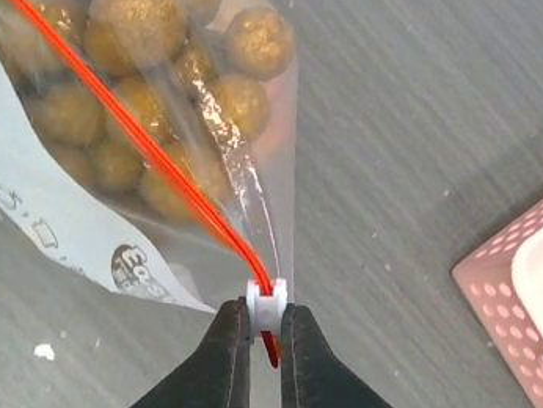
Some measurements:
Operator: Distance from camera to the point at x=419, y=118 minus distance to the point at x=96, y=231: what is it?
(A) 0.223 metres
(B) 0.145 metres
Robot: (A)
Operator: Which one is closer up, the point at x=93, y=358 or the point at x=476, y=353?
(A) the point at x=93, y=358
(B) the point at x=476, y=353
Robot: (A)
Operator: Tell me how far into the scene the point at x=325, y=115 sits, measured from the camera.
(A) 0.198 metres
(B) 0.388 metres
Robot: (B)
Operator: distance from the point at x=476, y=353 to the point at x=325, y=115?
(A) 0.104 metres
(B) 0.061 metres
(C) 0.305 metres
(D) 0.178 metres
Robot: (D)
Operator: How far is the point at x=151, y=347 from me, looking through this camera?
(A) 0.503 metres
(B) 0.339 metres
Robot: (B)
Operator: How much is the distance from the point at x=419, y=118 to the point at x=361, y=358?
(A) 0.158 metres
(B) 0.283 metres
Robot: (A)
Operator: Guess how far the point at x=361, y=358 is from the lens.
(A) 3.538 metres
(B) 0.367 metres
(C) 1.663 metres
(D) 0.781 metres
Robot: (B)
